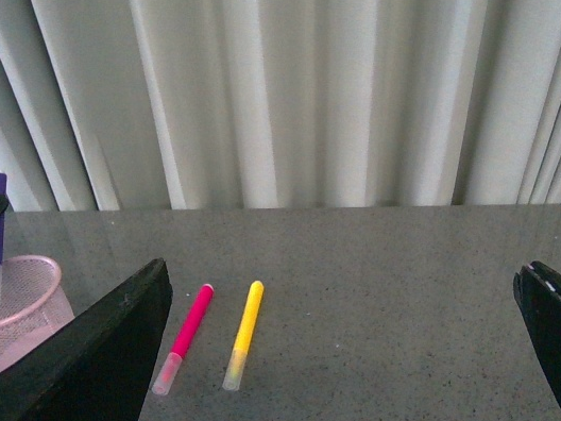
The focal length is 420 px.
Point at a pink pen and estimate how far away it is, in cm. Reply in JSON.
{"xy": [177, 353], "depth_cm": 41.4}
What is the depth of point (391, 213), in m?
0.65
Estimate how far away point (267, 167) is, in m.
0.64
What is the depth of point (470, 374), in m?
0.40
